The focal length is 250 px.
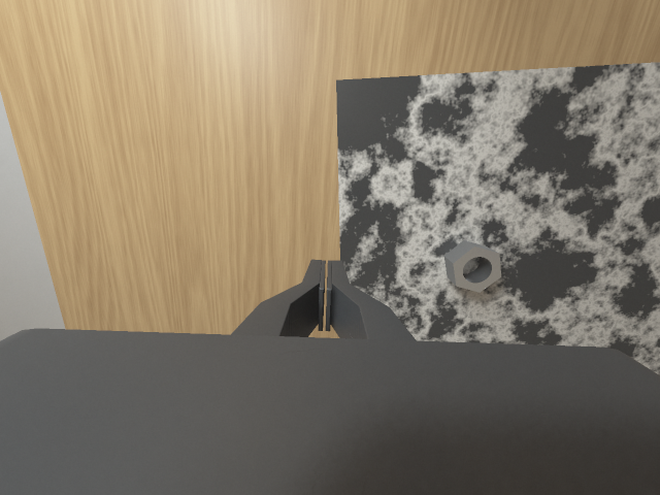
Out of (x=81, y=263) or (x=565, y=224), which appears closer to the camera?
(x=565, y=224)

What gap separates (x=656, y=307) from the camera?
0.794ft

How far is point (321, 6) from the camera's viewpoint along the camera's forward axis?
187 millimetres

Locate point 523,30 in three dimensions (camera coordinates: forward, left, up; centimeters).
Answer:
(18.5, -14.2, 16.0)

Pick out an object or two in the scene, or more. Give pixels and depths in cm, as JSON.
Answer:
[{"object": "nut", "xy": [481, 273], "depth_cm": 22.9}]

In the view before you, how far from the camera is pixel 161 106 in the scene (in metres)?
0.21

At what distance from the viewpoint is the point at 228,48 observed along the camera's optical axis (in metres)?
0.20

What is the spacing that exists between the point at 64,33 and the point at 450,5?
0.30 m

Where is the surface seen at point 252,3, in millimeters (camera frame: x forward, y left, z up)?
(188, 58, 182)

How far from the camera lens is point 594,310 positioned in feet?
0.81

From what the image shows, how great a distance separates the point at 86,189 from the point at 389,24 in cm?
29.9

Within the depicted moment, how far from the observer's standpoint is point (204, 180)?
0.748ft

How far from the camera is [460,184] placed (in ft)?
0.71

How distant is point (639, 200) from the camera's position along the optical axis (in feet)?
0.70

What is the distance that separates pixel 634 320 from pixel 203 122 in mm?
445

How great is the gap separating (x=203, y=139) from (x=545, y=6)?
10.94 inches

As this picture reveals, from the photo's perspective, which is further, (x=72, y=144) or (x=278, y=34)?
(x=72, y=144)

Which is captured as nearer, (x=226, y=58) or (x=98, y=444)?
(x=98, y=444)
